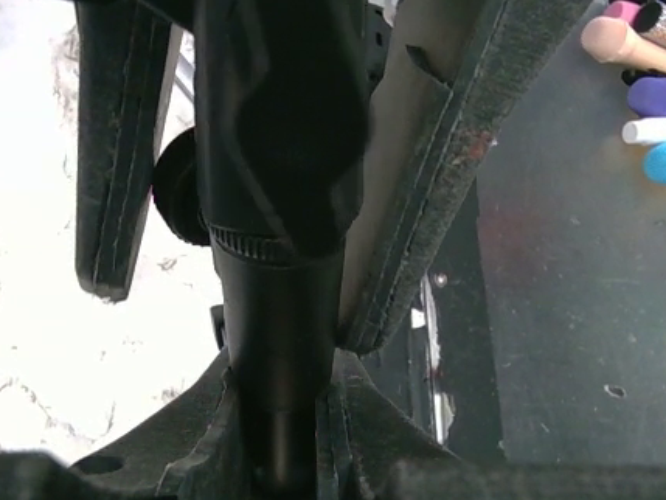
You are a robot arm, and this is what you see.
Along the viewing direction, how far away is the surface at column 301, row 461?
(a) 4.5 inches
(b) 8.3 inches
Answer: a
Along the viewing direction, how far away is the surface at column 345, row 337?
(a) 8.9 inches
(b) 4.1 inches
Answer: b
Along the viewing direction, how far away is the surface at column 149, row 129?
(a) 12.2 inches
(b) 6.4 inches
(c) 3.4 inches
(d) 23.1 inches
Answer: c
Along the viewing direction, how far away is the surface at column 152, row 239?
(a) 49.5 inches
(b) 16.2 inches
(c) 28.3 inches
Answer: b
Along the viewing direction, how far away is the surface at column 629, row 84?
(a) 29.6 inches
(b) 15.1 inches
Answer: a
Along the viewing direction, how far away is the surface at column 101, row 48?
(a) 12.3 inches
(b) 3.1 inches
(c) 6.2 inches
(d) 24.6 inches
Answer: b
